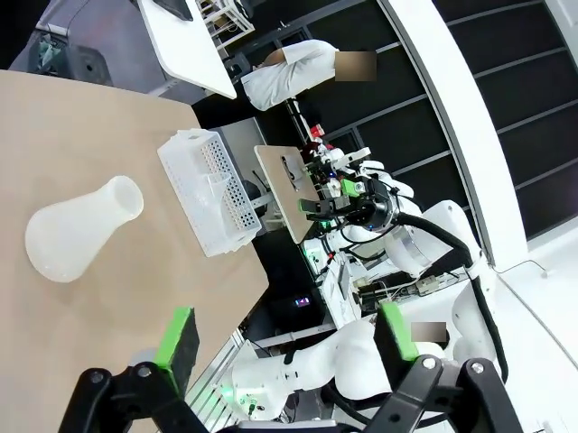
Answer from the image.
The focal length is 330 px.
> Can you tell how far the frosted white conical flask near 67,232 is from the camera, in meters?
0.305m.
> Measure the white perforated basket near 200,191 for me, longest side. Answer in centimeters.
29.0cm.
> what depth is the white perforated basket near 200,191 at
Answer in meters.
0.673m.
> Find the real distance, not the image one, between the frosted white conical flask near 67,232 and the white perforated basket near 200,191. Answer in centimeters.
38.0cm.
